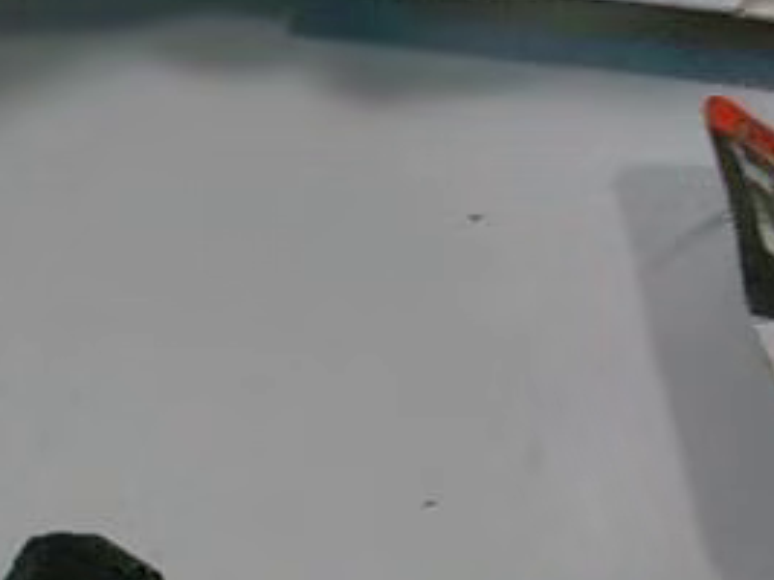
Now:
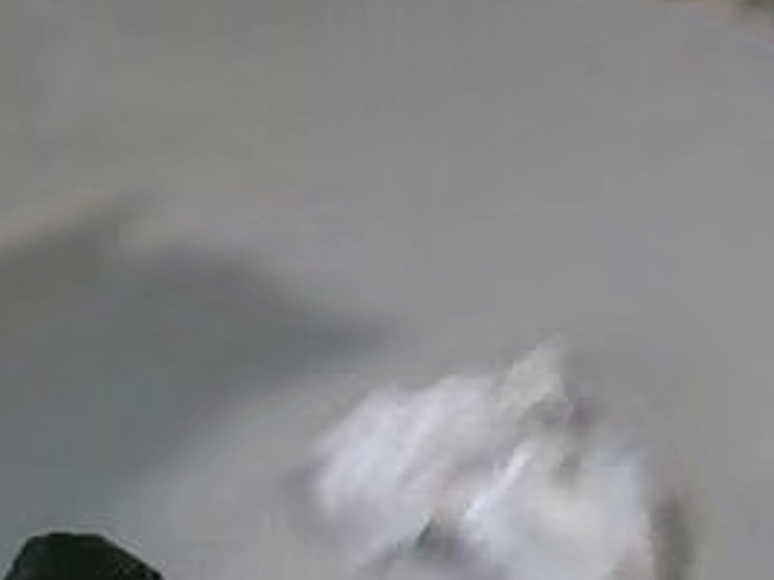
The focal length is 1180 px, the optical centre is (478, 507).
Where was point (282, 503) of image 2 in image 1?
out of view
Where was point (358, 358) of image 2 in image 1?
out of view
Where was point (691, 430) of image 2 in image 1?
out of view
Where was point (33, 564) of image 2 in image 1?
on the gripper
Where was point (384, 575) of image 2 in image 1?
out of view
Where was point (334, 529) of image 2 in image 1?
out of view
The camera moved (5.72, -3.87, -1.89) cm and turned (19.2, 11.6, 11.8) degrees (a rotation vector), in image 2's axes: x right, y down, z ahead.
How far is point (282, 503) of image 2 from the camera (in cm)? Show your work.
Same point in image 1: out of view, so can't triangulate
Depth ≈ 27.1 cm
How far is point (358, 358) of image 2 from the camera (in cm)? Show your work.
Same point in image 1: out of view, so can't triangulate
Depth ≈ 31.3 cm
